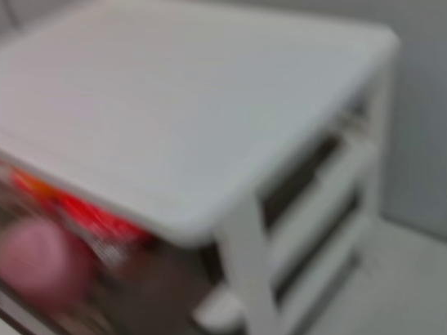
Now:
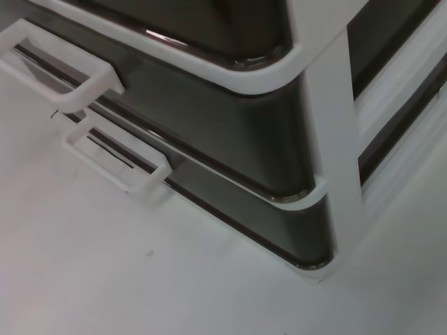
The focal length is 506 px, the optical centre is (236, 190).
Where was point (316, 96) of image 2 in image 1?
[252, 322]
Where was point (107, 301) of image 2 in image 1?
out of view
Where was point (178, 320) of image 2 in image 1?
out of view
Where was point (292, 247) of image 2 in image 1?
out of view
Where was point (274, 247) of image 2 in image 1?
out of view
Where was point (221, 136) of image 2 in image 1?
out of view
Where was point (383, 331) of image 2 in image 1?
out of view
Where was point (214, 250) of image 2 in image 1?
out of view
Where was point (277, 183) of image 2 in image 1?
out of view
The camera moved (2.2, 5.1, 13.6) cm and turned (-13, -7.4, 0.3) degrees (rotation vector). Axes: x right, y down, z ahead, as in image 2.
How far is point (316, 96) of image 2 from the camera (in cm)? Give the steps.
Same point in image 1: (252, 322)
Lens distortion: small
Without the rotation = (252, 322) rotated by (13, 7.4, -0.3) degrees = (317, 205)
Shift in y = 205 - 96 = 109 px
Pixels from centre = 205 - 190 = 15 px
Depth = (focal length * move down - pixels from centre * move ahead) / shift = (506 * 5.1 - 15 * 13.6) / 109 = (2580.6 - 204) / 109 = 2376.6 / 109 = 21.8 cm
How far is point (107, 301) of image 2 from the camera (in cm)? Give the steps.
Same point in image 1: out of view, so can't triangulate
Estimated depth: about 38.2 cm
